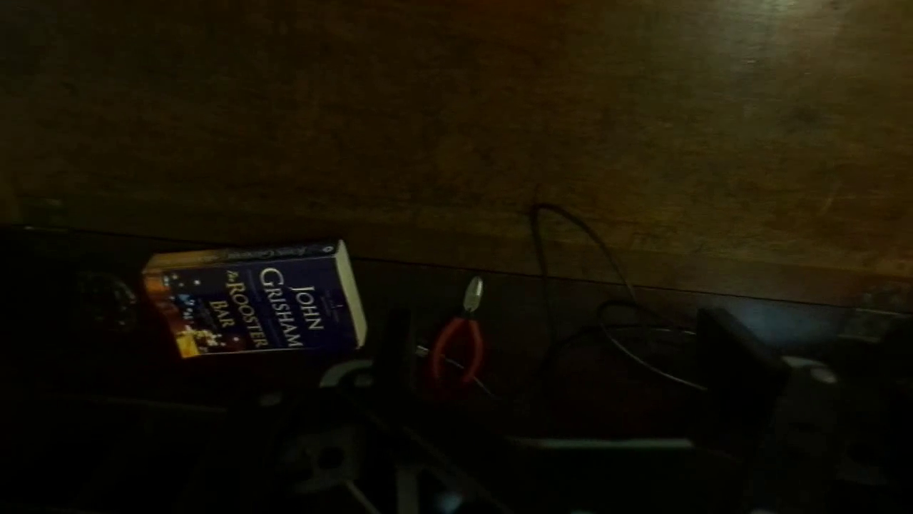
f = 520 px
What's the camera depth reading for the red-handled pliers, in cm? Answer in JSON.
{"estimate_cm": 52.7}

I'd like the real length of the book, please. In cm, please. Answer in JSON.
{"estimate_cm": 19.8}

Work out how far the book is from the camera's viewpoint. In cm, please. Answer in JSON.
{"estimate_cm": 49.8}

